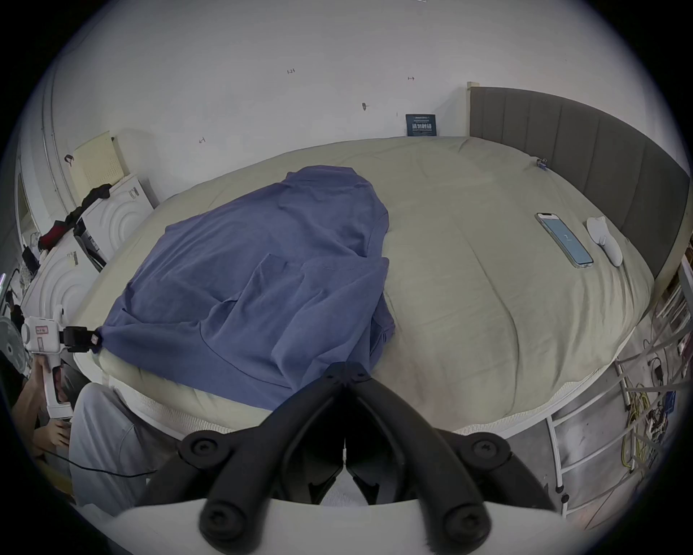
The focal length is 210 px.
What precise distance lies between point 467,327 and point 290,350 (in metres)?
0.166

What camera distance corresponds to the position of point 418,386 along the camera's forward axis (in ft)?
0.494

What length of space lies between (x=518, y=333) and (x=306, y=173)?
46.6 centimetres

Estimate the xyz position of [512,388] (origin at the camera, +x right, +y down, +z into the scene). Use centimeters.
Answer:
(14.8, 9.9, 12.6)

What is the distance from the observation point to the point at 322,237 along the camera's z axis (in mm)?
291

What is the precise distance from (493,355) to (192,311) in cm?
36.2

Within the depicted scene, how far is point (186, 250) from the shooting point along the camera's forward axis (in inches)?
13.95

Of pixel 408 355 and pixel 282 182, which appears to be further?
pixel 282 182

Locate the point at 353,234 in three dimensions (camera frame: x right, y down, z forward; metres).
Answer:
(0.010, -0.062, 0.291)

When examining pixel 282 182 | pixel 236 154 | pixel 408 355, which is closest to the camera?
pixel 408 355

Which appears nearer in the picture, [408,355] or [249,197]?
[408,355]

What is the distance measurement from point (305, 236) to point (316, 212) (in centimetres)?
7.1

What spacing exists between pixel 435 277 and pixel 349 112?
1.070 meters

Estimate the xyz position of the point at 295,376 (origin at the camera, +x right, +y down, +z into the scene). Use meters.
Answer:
(-0.040, 0.078, 0.147)

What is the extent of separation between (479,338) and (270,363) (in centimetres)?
19.9

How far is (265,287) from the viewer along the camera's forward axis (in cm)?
23.2

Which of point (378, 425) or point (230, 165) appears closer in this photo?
point (378, 425)

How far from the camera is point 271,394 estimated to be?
155 millimetres

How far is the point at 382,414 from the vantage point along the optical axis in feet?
0.209

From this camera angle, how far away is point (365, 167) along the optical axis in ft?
1.623

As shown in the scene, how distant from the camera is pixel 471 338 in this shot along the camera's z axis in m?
0.168

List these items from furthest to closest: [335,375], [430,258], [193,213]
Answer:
[193,213], [430,258], [335,375]

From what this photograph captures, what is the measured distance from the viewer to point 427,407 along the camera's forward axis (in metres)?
0.137
